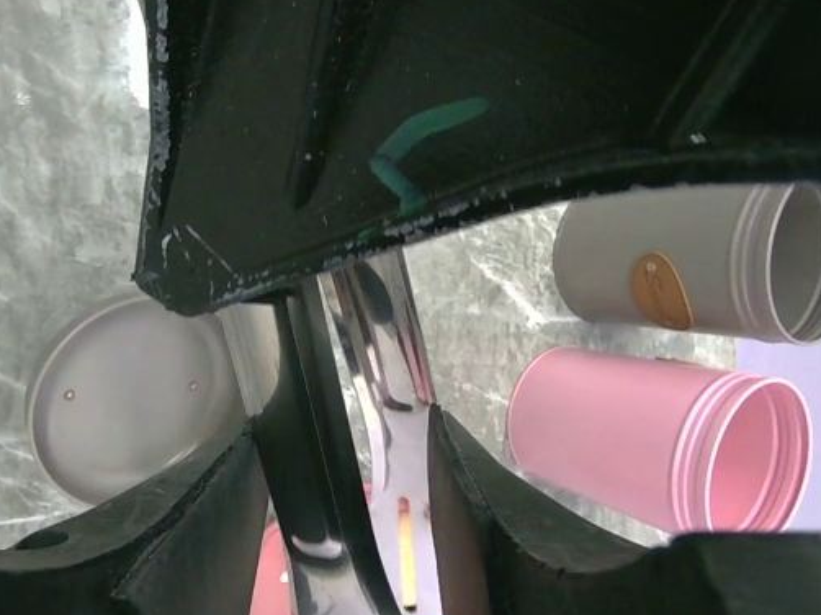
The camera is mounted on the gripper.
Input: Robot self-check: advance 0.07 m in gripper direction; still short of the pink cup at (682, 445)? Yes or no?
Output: yes
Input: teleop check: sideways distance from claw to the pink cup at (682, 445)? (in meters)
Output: right 0.176
